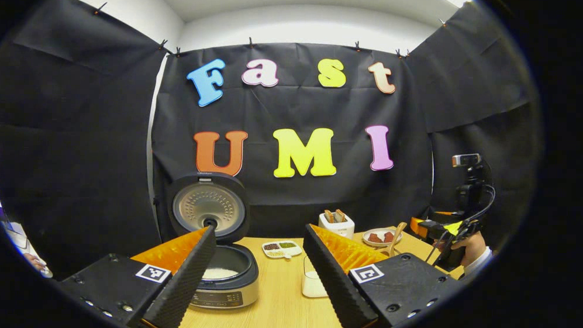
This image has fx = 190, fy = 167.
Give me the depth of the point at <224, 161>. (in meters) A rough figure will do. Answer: ~0.92 meters.
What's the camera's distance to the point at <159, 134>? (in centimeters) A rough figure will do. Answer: ~86 centimeters.
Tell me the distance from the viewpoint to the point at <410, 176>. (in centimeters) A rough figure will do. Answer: ~87 centimeters.
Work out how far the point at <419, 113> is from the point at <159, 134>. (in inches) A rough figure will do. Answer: ~61 inches.
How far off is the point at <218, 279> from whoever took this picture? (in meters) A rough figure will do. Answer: ~0.28 meters.
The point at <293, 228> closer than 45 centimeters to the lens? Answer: No.
